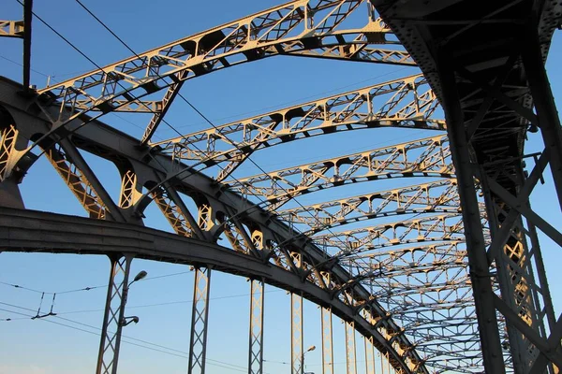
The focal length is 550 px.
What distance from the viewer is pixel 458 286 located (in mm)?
39531

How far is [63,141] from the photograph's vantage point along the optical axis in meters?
17.1

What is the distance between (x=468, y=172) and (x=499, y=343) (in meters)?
1.99

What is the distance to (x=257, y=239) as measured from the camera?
2702 cm

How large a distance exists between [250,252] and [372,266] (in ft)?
37.4

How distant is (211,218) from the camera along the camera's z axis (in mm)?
23438

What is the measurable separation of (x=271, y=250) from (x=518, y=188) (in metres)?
17.1

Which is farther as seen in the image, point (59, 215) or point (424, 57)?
point (59, 215)

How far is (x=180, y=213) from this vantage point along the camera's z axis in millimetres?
22109

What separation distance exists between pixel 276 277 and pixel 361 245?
5439 millimetres

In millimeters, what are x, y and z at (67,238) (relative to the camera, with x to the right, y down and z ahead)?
(-6289, 1534, 16281)

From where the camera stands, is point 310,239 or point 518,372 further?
point 310,239

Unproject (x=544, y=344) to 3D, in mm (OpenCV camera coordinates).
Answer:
(2698, 1615, 5645)

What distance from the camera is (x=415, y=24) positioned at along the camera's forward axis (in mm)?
6348

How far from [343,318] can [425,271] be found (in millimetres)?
6438

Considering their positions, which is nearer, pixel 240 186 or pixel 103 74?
pixel 103 74

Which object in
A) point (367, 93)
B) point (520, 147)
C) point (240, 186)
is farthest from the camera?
point (240, 186)

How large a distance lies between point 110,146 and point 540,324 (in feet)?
46.9

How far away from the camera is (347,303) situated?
123 feet

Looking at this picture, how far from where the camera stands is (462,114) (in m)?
6.88

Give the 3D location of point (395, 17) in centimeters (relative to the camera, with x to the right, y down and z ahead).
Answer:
(127, -188, 611)

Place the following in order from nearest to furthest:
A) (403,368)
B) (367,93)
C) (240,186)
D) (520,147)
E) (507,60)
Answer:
(507,60) → (520,147) → (367,93) → (240,186) → (403,368)

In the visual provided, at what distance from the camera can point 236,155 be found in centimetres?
2044
